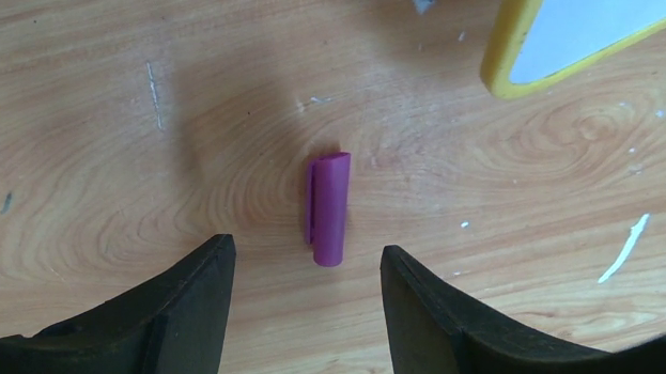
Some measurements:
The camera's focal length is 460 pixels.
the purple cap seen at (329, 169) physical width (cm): 1.4
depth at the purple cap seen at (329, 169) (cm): 15.8
